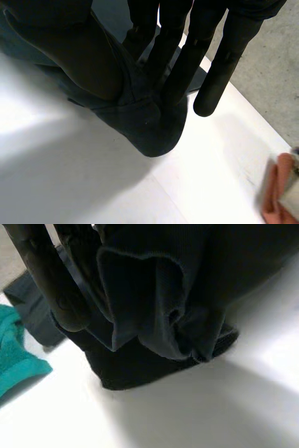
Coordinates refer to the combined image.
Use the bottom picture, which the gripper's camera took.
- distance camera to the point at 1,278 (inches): 26.1
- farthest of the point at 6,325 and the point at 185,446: point at 6,325
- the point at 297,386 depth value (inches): 6.4
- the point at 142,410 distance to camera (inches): 7.6
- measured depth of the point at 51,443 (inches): 8.2
